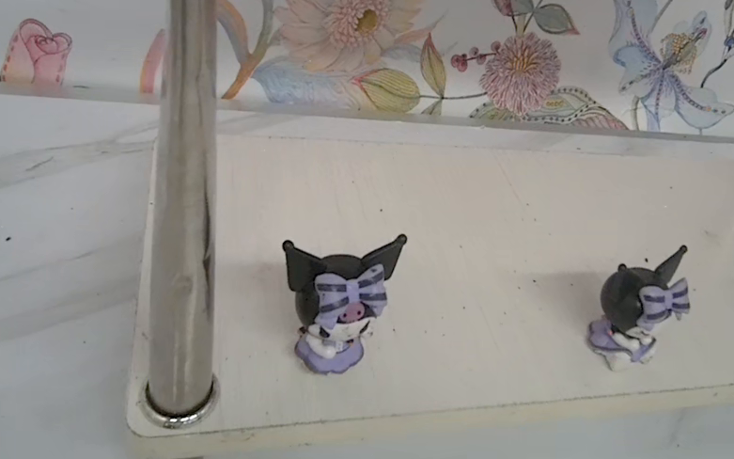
which of the spot at (518, 2) and the spot at (478, 275) does the camera see from farther away
A. the spot at (518, 2)
B. the spot at (478, 275)
Answer: A
What's the straight distance from the spot at (154, 372) over to the spot at (25, 411)?
A. 0.116 metres
B. 0.241 metres
Answer: A
Relative to the spot at (646, 372), how far back does the spot at (79, 128) sit?
A. 0.322 metres
B. 0.039 metres
C. 0.078 metres
D. 0.159 metres
Answer: D
Depth check: is the spot at (650, 263) in front of the spot at (154, 372) from the camera's point of view?
A. No
B. Yes
Answer: A
